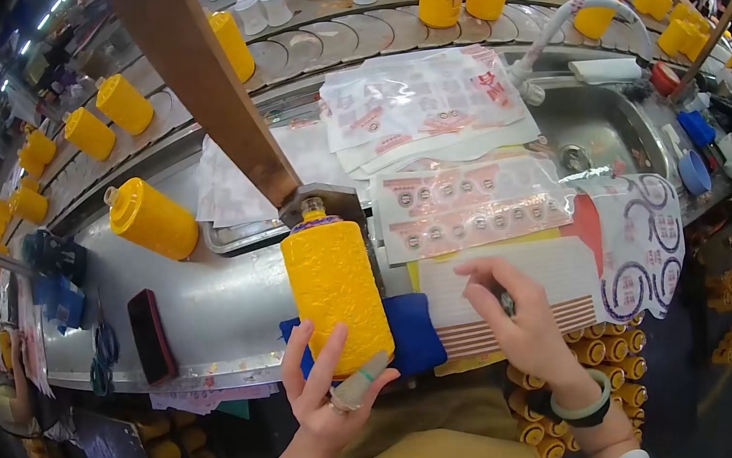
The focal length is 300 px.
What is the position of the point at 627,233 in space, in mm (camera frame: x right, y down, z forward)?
(453, 5, 367)

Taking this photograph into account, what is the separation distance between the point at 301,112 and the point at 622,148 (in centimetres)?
74.6

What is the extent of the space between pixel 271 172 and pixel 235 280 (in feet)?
0.774

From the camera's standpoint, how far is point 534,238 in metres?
0.384

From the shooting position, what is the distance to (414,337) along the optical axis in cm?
33.8

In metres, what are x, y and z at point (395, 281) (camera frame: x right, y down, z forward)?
(0.041, 0.073, 0.411)

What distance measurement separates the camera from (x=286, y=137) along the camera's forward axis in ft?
1.616

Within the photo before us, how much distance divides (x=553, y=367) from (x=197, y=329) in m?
0.492

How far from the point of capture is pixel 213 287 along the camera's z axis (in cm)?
43.2

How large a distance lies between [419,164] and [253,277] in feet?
1.004

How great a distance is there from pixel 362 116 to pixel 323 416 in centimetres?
42.9

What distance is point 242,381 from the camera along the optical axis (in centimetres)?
38.0

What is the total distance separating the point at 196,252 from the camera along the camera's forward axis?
0.452 metres

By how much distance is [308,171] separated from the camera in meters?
0.469

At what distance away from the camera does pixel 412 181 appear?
433 millimetres

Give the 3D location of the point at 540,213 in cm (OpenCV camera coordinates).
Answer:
(26.2, -2.5, 39.4)

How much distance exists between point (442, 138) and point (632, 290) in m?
0.422

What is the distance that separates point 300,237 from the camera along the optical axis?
0.928ft
